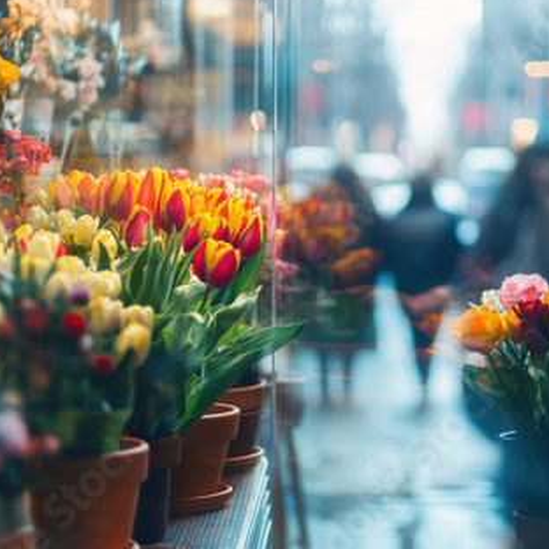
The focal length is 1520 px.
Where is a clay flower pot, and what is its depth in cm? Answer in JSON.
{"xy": [204, 463], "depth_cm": 227.0}
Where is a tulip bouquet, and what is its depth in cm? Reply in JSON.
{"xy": [173, 278], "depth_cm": 209.4}
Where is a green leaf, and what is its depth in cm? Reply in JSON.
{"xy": [231, 368], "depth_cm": 212.7}
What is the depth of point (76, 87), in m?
3.298
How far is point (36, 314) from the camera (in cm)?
167.8
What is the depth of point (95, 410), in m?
1.744
